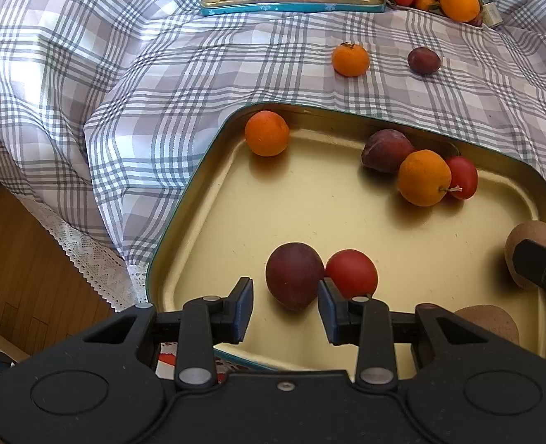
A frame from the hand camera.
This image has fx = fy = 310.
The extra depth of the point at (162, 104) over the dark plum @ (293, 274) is 13.0cm.
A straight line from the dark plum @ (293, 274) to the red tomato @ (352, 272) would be 3.7cm long.
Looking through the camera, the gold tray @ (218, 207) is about 24.1cm away.
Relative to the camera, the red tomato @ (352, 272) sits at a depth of 18.5cm.
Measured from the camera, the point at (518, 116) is 27.5cm away.
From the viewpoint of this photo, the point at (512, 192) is 23.1cm away.
